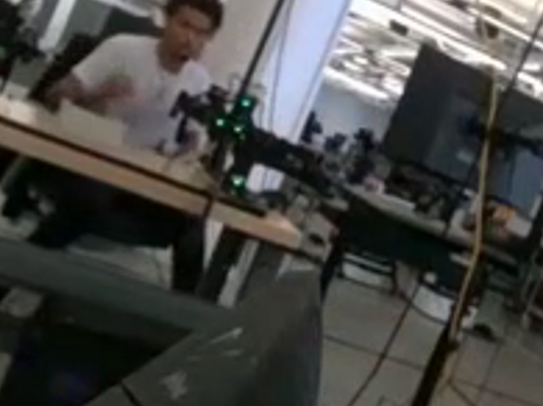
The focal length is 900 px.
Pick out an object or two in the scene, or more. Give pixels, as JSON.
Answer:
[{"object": "person", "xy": [148, 65]}]

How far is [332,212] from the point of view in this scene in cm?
295.4

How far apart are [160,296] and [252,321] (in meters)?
2.219

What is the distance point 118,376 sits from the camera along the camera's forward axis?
225.3 cm

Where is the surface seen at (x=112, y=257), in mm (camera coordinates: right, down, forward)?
(-443, 154, 2710)

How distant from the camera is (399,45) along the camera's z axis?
514.3cm

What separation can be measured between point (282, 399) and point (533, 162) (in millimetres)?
2918

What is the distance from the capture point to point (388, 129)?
2.810m

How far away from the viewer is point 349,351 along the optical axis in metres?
4.150

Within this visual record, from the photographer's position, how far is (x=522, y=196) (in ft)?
9.433

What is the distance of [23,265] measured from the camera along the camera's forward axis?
2.261 metres

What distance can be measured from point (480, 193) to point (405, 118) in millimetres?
335

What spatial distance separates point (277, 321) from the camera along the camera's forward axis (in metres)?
0.092

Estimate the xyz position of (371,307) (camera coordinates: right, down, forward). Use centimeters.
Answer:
(55.2, 56.2, 487.7)

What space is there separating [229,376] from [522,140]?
290.7 centimetres
